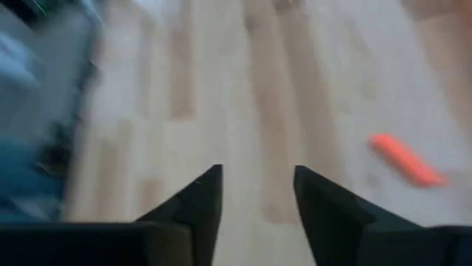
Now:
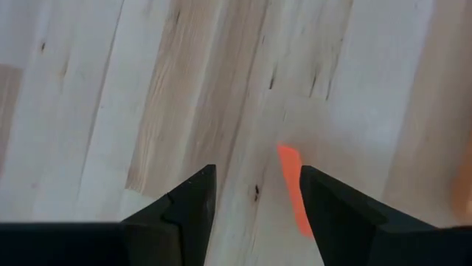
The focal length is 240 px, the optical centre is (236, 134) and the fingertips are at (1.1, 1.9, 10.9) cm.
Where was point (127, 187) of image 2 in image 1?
[265, 219]
